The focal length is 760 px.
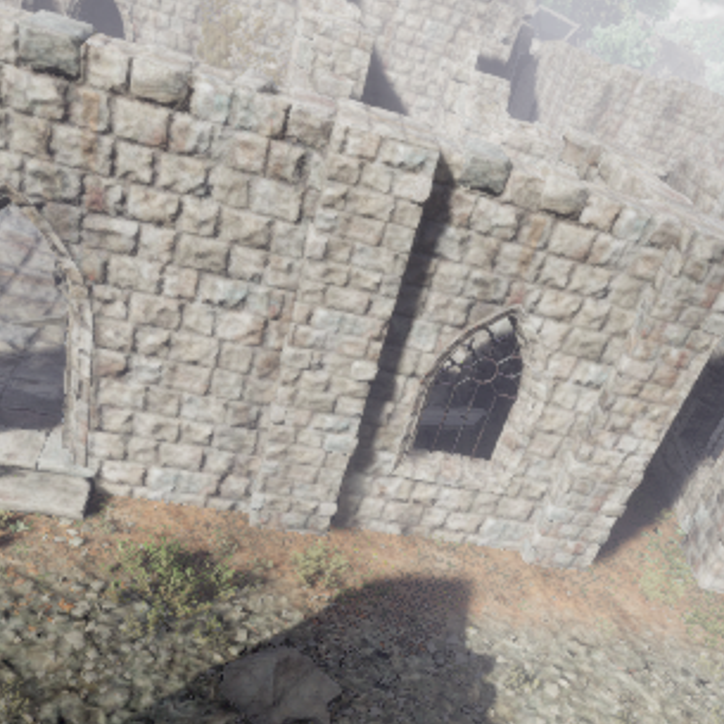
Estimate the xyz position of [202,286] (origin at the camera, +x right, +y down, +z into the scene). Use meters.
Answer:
(-2.10, -0.94, 10.91)

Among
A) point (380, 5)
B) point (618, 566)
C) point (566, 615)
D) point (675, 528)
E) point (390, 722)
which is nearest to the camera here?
point (390, 722)

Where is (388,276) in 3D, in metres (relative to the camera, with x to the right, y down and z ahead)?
(0.40, -1.08, 10.58)

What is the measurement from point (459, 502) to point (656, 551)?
4.87m

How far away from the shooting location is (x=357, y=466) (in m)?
12.5

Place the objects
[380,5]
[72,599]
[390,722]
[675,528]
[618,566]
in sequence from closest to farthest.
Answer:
[390,722] → [72,599] → [618,566] → [675,528] → [380,5]

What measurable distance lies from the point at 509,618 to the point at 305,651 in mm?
3593

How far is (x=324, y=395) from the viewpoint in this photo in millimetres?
11395

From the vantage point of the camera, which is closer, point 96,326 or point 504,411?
point 96,326

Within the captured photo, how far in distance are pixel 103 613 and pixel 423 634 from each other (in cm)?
454

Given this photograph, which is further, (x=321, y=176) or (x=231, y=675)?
(x=321, y=176)

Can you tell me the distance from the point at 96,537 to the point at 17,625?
196 centimetres

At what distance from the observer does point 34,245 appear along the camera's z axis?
1864 cm

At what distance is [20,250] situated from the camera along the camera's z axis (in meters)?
18.2

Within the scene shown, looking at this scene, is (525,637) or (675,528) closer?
(525,637)

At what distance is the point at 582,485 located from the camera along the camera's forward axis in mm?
12488

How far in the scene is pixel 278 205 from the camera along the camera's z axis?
1045 centimetres

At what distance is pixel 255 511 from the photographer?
12356mm

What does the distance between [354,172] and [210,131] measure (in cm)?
179

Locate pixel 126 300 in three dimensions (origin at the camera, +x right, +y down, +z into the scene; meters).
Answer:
(-3.11, -0.73, 10.94)

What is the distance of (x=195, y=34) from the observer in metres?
28.2

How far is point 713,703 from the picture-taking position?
1101cm

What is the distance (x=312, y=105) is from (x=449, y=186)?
197cm
